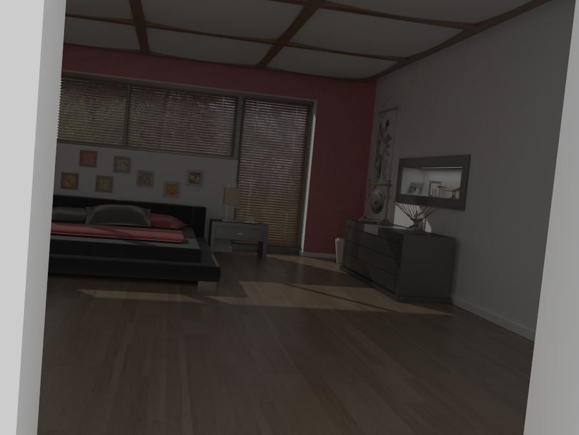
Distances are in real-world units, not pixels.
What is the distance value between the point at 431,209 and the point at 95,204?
12.9 ft

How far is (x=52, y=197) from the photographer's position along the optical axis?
1218mm

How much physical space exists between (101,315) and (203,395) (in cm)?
146

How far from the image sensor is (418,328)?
4201 mm

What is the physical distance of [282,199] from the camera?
25.7ft

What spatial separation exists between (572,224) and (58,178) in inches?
260

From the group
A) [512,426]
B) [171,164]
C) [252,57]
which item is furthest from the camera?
[171,164]

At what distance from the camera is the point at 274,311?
14.1 feet

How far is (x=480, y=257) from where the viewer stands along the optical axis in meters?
4.93

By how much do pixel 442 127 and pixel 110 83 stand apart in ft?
13.7

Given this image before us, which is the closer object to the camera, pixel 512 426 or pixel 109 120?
pixel 512 426

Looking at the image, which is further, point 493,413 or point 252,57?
point 252,57

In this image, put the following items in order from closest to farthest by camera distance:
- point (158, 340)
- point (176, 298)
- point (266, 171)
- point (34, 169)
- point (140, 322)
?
1. point (34, 169)
2. point (158, 340)
3. point (140, 322)
4. point (176, 298)
5. point (266, 171)

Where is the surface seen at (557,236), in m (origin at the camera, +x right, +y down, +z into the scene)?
(0.67, 0.05, 1.45)

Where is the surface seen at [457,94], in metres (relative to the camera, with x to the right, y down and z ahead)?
(1.61, -1.19, 5.57)

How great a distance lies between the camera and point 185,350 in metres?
3.14

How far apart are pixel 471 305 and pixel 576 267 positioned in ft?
12.4

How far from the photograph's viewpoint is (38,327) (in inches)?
46.6

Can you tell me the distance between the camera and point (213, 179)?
7.35 meters

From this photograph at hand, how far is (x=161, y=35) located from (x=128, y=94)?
5.47 ft

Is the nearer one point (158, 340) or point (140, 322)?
point (158, 340)

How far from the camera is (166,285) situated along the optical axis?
16.1 ft

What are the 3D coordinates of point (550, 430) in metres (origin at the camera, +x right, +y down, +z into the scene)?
(0.63, 0.52, 1.42)
